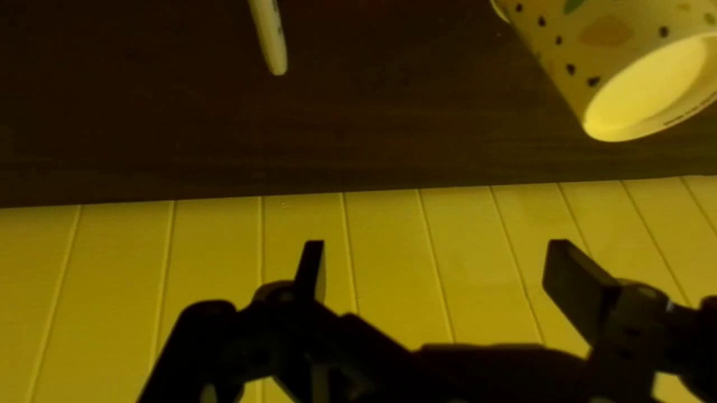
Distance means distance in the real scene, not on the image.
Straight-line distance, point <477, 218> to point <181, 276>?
roughly 11.8 inches
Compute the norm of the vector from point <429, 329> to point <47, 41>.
That's roughly 13.7 inches.
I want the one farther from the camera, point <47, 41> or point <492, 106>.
Point <492, 106>, I'd say.
